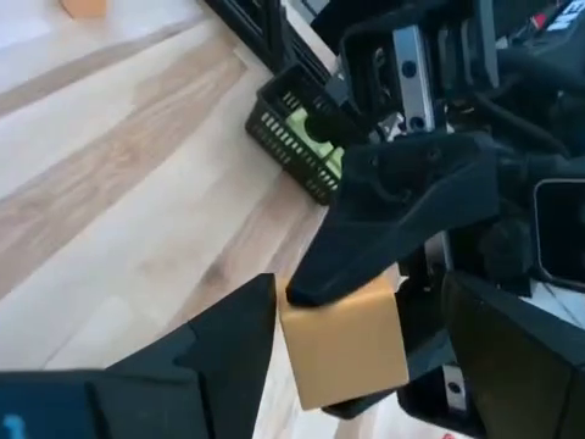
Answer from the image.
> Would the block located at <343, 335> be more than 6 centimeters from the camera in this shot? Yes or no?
Yes.
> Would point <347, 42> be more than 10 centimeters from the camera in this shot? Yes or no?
Yes.
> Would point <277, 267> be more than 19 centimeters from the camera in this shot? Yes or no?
Yes.
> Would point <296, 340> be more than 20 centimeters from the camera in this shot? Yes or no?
No.
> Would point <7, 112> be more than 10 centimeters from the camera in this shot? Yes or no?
Yes.
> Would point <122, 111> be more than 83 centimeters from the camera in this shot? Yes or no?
No.
